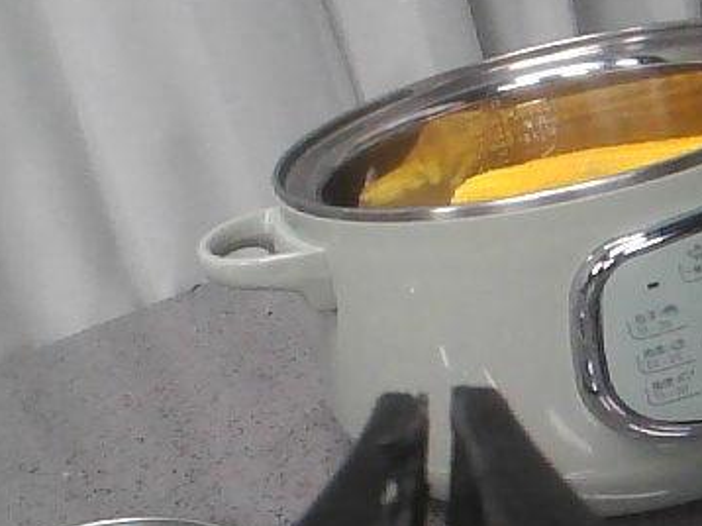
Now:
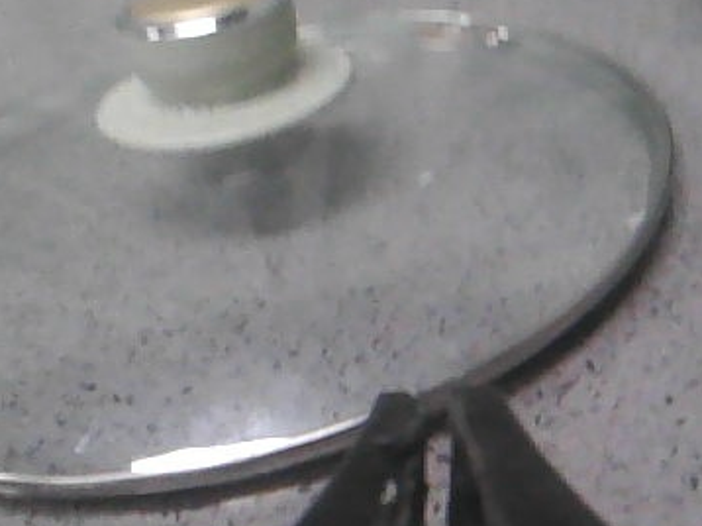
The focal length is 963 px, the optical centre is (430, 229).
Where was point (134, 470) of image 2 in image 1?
out of view
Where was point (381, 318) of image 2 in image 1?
out of view
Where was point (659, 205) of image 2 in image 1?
out of view
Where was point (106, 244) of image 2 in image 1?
out of view
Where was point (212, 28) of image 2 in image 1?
out of view
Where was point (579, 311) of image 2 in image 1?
out of view
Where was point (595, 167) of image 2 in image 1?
out of view
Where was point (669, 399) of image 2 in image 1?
out of view
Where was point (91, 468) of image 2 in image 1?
out of view
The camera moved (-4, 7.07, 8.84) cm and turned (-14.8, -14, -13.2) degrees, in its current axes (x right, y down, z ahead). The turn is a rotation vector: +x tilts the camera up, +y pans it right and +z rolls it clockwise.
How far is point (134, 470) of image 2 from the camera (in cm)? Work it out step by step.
Match in image 1: out of view, so can't triangulate
Depth by eye ≈ 20.2 cm
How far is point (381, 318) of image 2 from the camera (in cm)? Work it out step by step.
Match in image 1: out of view, so can't triangulate
Depth by eye ≈ 23.2 cm
